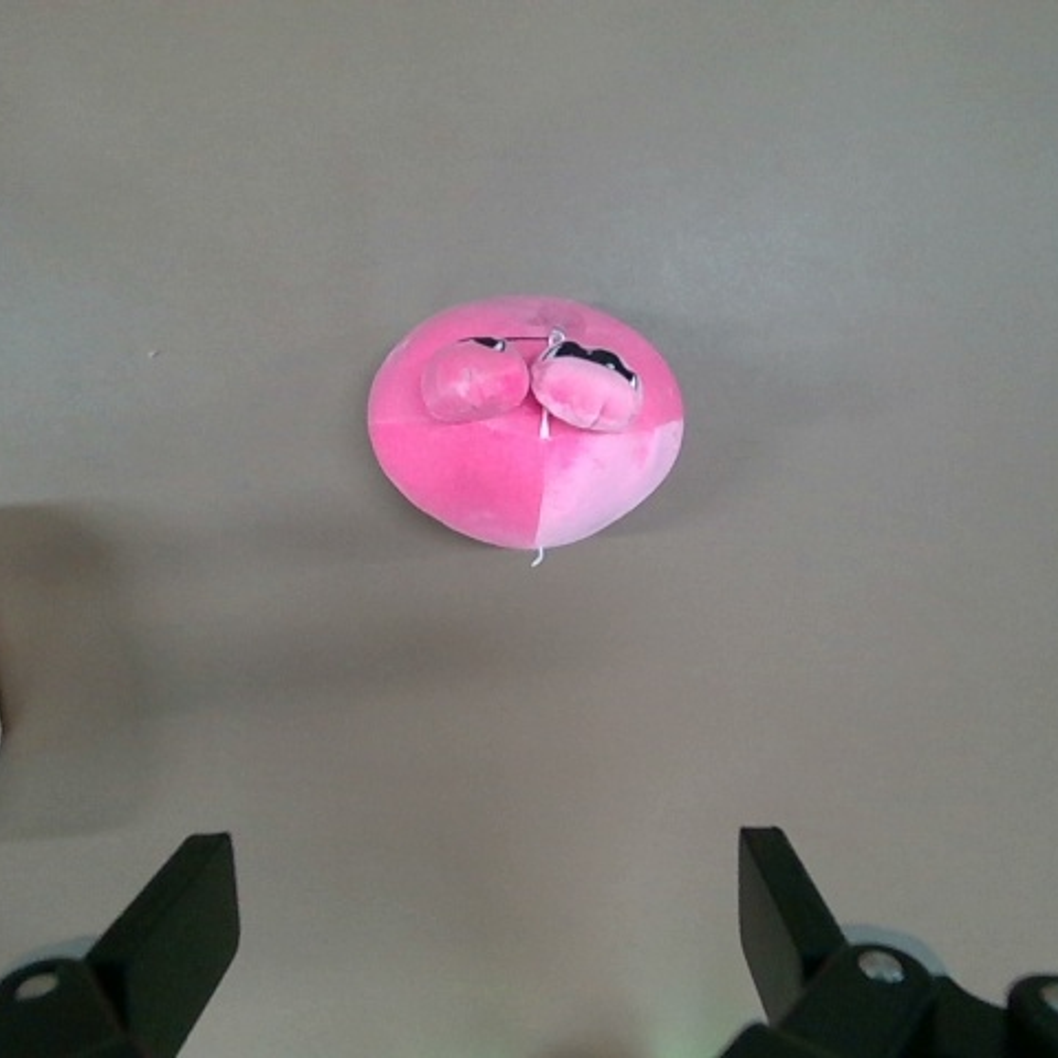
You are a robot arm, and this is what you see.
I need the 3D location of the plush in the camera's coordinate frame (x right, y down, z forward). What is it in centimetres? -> (-1.1, -6.1, 43.8)
